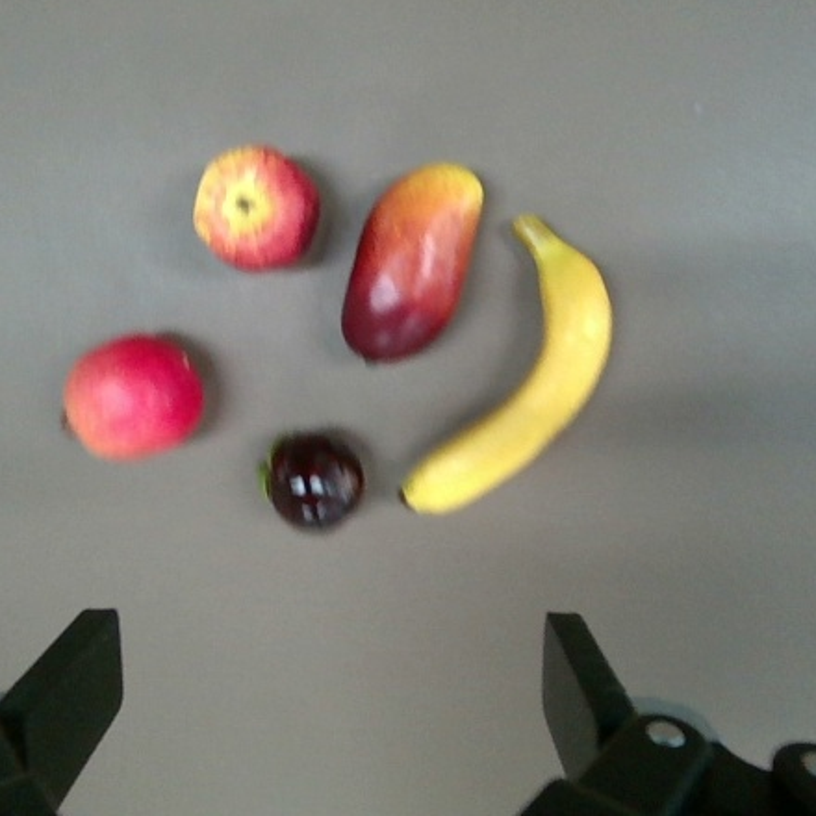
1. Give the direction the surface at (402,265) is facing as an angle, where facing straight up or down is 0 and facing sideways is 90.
4 degrees.
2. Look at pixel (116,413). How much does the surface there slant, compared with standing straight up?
76 degrees.
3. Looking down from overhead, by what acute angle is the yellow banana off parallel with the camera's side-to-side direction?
67 degrees.
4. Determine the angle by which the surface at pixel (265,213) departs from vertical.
83 degrees.
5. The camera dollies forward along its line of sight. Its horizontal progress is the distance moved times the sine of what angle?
11 degrees.
